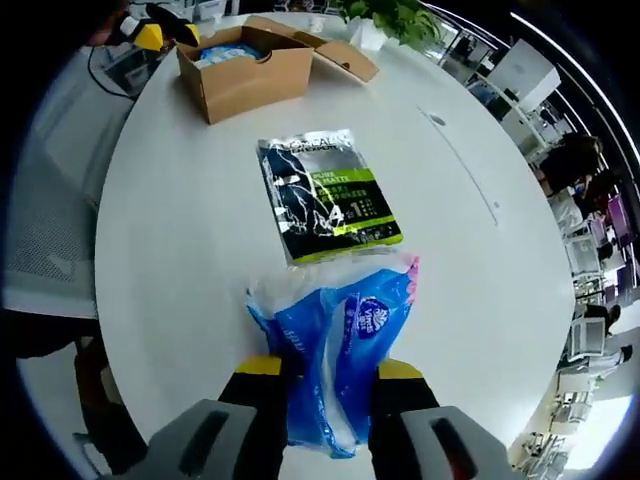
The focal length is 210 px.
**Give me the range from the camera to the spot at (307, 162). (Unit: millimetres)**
211

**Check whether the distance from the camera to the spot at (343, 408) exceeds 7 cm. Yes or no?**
Yes.

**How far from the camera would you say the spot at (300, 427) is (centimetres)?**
8.3

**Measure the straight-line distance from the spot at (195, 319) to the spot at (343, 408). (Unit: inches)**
5.4

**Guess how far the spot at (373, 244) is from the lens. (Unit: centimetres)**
20.3

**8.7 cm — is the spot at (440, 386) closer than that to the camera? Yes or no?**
No.

